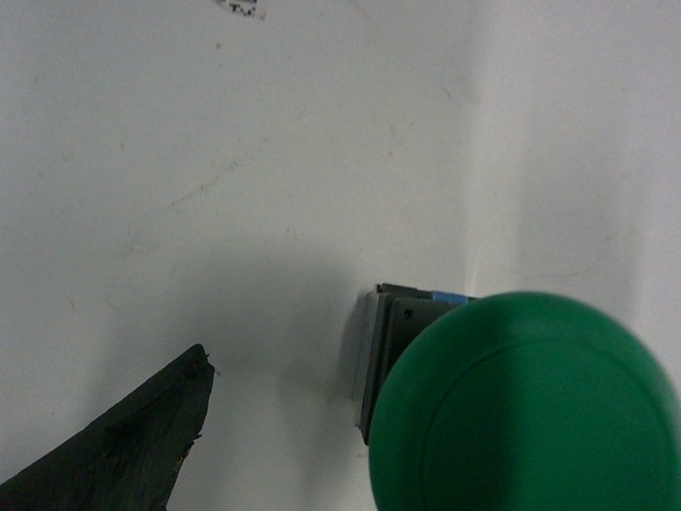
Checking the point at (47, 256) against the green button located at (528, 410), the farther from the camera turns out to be the point at (47, 256).
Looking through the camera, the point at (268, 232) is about 125 mm away.
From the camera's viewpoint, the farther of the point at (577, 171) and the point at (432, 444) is the point at (577, 171).
